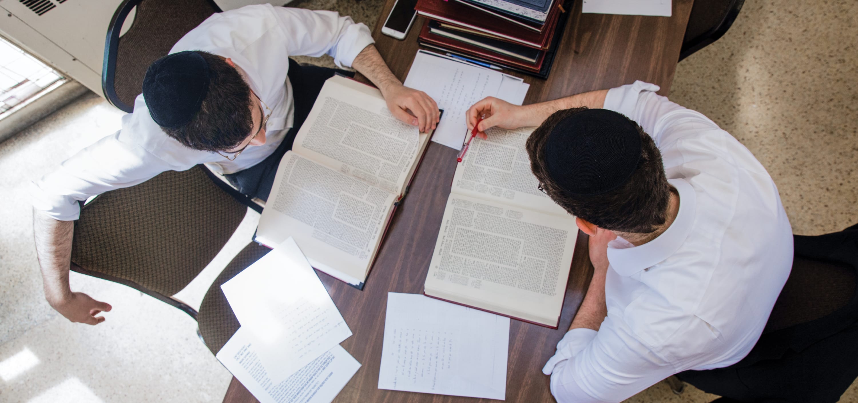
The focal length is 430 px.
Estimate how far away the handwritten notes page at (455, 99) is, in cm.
125.2
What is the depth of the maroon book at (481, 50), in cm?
124.8
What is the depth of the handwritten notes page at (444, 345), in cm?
105.2
